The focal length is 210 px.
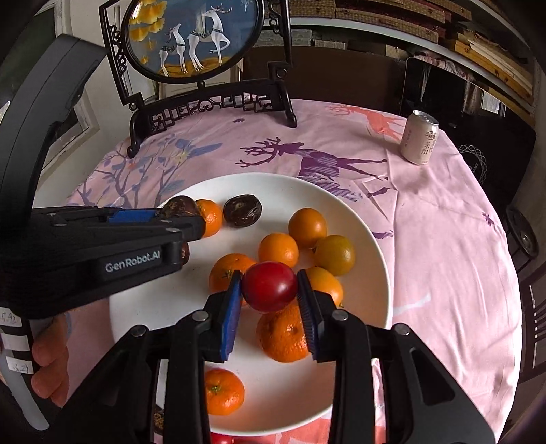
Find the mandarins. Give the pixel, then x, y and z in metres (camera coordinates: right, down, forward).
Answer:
(283,331), at (0.009, 0.072, 0.126)

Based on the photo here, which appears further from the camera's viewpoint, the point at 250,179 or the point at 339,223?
the point at 250,179

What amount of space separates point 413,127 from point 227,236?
1.129 feet

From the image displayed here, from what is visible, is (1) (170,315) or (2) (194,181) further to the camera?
(2) (194,181)

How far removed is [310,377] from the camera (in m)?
0.126

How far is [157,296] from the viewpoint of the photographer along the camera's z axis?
0.178 metres

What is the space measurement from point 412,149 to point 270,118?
30.2cm

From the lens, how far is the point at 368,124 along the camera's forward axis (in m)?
0.404

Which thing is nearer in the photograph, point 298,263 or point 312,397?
point 312,397

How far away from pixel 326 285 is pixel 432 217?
0.197 metres

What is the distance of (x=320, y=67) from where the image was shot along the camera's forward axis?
2.617ft

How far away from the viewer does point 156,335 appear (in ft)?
0.215

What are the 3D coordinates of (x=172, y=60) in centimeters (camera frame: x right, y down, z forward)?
(-20.7, -34.3, 30.8)

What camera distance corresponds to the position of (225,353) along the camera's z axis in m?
0.063

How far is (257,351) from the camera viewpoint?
147 millimetres

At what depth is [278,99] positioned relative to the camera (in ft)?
1.378

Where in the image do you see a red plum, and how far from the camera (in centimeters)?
(269, 285), 10.3 centimeters

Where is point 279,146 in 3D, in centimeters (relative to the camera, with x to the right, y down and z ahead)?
(1.6, -12.9, 33.9)

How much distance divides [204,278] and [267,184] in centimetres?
12.4
